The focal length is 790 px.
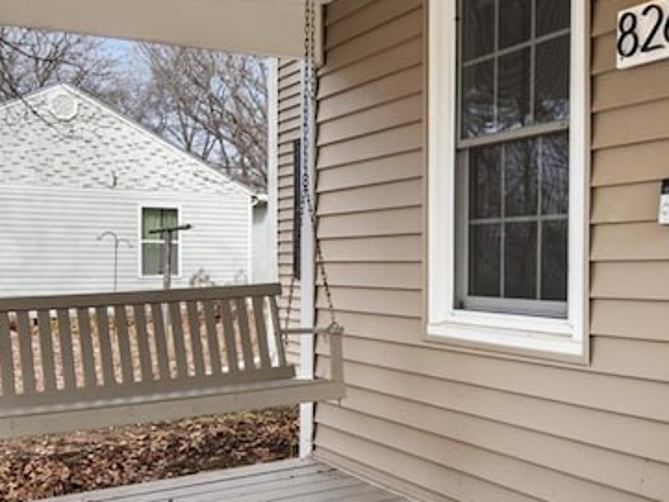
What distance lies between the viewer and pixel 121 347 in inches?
130

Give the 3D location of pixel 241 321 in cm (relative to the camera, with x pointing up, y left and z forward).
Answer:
(-31, 40, 350)

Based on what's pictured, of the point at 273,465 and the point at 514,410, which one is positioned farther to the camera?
the point at 273,465

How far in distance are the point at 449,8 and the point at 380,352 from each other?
5.41 ft

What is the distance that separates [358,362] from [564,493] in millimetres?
1561

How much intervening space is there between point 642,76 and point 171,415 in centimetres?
198

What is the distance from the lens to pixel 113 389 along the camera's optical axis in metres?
3.16

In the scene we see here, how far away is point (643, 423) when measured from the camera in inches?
96.0

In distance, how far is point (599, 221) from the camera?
2.60 metres

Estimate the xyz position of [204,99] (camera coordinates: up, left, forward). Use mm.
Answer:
(3103, 2631, 16697)

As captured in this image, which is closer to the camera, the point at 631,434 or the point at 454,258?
the point at 631,434

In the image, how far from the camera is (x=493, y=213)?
10.8 feet

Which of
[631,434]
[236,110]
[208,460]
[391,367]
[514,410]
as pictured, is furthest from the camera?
[236,110]

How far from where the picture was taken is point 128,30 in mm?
4109

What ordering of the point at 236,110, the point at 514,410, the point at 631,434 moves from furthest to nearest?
1. the point at 236,110
2. the point at 514,410
3. the point at 631,434

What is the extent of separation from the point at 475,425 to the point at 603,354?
812 mm

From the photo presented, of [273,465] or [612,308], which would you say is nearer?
[612,308]

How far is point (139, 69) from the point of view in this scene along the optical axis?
1588 centimetres

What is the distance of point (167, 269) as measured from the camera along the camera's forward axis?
12.7m

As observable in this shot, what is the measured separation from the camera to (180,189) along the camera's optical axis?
45.0 ft

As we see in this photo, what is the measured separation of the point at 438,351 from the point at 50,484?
2.78 meters

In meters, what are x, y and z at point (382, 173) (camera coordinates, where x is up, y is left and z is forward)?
(0.38, -0.24, 3.89)

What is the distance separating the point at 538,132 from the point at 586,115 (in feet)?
1.21
